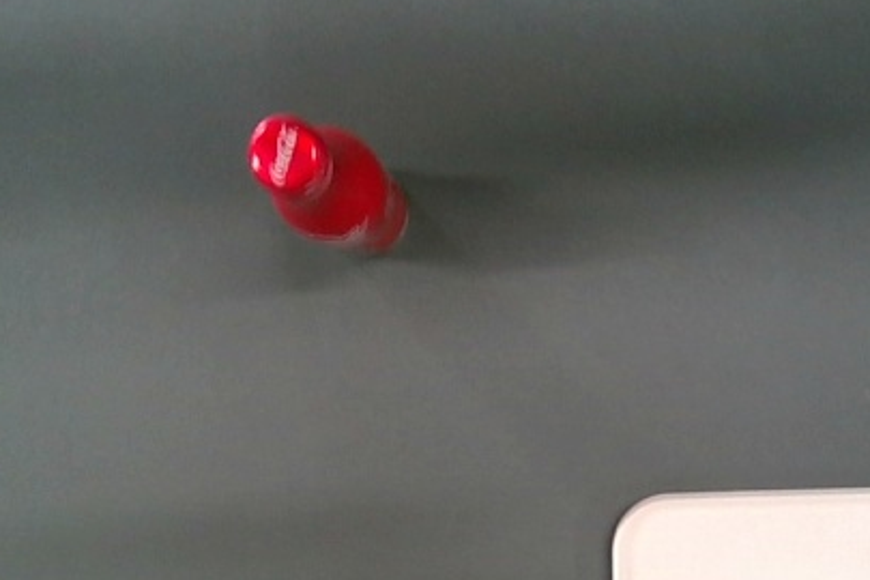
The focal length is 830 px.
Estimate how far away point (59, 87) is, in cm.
47.1
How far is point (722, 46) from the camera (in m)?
0.470
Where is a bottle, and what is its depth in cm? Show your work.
Location: (334, 192)
Edges: (289, 221), (363, 147)
Apparent size = sqrt((363 - 289)^2 + (221 - 147)^2) = 105 px
Actual size: about 4.7 cm
Depth = focal length * actual size / apparent size = 830 * 4.7 / 105 = 37.2 cm
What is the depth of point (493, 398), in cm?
49.1
